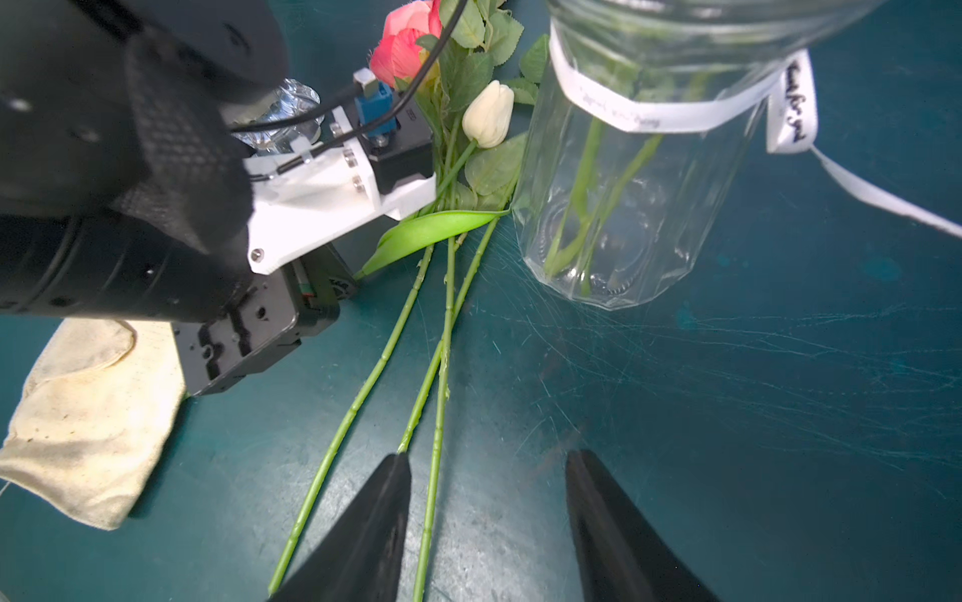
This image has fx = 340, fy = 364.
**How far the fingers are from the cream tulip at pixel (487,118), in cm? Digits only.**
23.4

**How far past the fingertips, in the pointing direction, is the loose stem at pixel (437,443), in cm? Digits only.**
9.0

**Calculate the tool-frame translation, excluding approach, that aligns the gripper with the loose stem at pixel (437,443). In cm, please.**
2.9 to the left and 9.4 down

